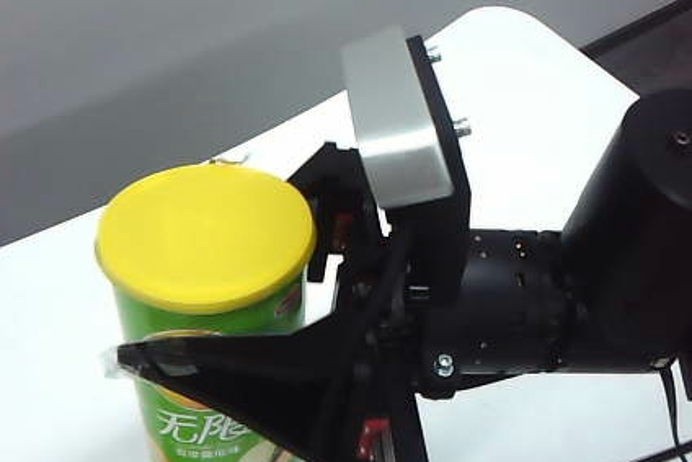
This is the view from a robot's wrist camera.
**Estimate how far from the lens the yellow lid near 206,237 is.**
Approximately 23.9 cm

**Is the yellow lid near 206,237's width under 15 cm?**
Yep

